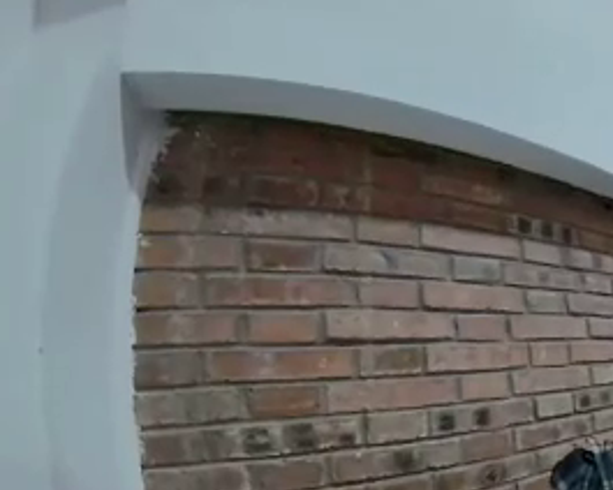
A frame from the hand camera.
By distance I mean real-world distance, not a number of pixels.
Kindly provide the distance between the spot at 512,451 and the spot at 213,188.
Estimated: 74.3 cm.
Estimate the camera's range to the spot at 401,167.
69.4 cm, roughly.
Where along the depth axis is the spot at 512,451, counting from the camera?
51.4 cm from the camera.
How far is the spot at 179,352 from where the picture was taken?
The depth is 56.3 cm.
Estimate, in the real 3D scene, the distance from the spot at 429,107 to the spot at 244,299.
Just about 42.8 cm.
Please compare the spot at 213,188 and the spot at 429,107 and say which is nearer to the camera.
The spot at 429,107.
